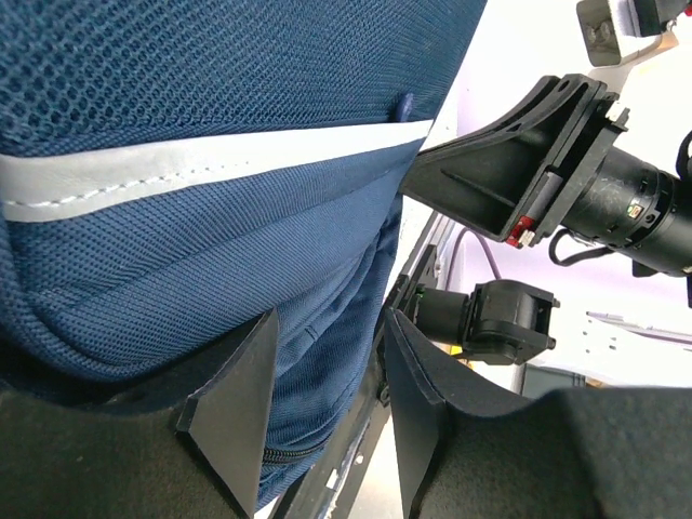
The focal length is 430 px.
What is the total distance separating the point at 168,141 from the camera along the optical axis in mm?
88

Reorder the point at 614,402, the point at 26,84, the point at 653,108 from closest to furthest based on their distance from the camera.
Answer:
the point at 614,402 → the point at 26,84 → the point at 653,108

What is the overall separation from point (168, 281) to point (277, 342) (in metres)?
0.049

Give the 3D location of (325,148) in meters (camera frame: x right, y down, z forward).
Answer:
(-0.008, -0.037, 0.135)

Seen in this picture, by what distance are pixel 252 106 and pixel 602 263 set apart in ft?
2.538

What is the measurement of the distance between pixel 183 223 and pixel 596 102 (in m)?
0.227

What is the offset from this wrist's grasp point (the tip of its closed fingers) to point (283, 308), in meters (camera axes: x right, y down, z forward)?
(-0.018, -0.002, 0.010)

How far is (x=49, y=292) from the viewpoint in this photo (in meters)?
0.083

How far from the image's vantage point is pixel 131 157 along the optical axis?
0.083 meters

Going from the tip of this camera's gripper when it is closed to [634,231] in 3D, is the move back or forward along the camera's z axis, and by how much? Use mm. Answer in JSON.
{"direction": "forward", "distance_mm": 104}

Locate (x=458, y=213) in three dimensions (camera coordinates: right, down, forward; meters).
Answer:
(0.069, -0.033, 0.269)

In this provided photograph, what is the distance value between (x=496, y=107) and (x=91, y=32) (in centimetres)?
62.5

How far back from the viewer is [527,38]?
54.3 centimetres

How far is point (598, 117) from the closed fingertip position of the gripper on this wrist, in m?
0.190

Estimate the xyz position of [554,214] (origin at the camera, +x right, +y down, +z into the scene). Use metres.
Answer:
(0.118, -0.029, 0.244)

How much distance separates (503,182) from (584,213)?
2.06 inches

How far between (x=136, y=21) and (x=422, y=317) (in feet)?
1.477

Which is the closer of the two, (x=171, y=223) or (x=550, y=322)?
(x=171, y=223)

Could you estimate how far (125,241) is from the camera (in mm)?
90

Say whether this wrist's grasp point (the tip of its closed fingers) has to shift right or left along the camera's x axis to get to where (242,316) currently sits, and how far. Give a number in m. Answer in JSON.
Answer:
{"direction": "left", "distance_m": 0.028}

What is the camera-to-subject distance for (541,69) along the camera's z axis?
55.8 cm

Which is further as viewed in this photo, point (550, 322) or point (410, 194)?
point (550, 322)

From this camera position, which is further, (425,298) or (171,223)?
(425,298)

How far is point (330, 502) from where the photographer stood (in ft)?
1.218

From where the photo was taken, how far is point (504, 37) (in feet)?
1.809

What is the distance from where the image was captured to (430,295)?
0.505 m

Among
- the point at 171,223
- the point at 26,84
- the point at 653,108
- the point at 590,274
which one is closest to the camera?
the point at 26,84
